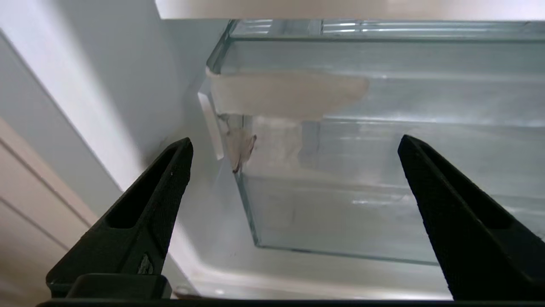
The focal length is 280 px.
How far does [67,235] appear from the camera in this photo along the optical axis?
0.24 meters

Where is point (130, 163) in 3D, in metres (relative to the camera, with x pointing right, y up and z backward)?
(-0.069, -0.005, -0.131)

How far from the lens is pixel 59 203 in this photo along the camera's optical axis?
20.4 centimetres

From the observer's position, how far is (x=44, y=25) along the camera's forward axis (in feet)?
0.30

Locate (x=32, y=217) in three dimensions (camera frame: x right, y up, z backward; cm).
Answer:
(-19.4, -5.2, -22.0)

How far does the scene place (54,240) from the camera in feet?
0.80

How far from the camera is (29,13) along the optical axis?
0.09 metres

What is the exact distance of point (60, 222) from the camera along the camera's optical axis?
8.80 inches

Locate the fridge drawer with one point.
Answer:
[340,170]

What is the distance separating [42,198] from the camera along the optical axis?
0.20m

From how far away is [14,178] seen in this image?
18.5cm
